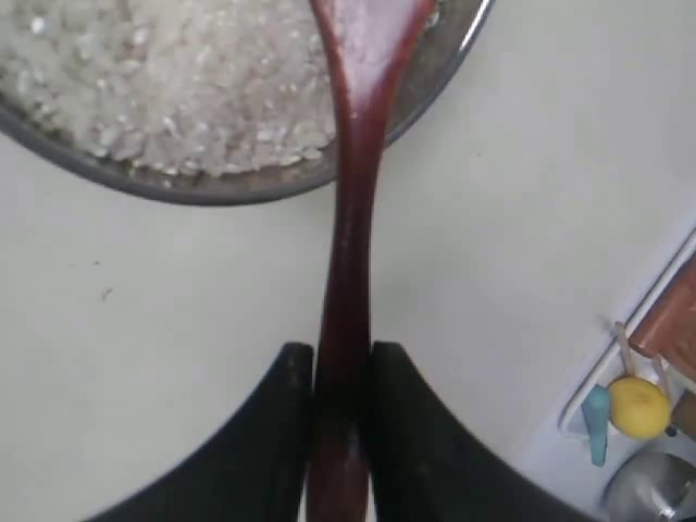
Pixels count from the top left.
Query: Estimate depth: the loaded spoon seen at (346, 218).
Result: 0.10 m.
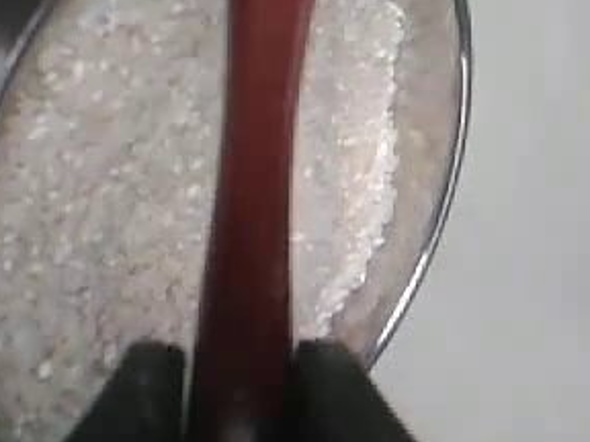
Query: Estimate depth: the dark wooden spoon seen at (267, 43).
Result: 0.10 m.
